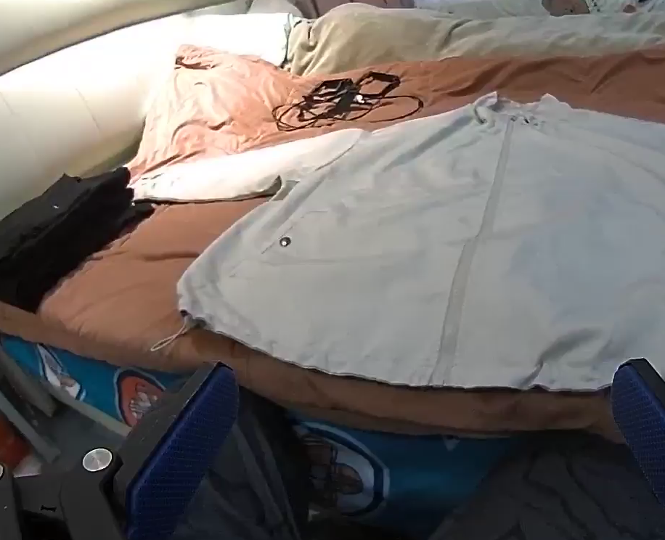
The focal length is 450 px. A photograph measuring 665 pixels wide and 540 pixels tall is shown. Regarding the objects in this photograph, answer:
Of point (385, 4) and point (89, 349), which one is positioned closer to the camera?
point (89, 349)

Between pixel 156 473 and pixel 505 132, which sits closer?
pixel 156 473

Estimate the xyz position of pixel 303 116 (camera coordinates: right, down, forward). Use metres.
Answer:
(-0.083, -0.391, 1.107)

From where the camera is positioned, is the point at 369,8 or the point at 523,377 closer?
the point at 523,377

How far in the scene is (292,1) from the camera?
1.680 metres

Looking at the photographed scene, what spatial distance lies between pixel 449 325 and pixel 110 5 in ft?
4.887

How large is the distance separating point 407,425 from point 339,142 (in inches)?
25.32

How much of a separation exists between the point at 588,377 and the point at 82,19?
153.9 cm

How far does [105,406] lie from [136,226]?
0.322m

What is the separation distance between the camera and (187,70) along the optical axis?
4.281 feet

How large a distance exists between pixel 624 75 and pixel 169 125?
1204 mm

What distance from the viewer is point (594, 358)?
0.867 feet

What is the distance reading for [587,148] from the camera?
57.8 cm

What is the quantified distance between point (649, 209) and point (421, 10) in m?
1.253

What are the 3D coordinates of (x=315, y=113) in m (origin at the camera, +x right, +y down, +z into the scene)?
(-0.053, -0.398, 1.103)

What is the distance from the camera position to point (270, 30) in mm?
1410

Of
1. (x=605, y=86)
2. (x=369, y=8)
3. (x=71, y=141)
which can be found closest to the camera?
(x=605, y=86)

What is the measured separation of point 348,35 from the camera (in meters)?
1.321

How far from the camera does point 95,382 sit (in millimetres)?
567

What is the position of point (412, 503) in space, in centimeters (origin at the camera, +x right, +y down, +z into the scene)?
(7.0, 23.5, 40.1)

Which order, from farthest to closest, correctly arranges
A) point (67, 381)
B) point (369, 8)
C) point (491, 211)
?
point (369, 8) → point (67, 381) → point (491, 211)

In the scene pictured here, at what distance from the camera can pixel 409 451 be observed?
0.360 m

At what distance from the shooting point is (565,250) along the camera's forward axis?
1.229 feet
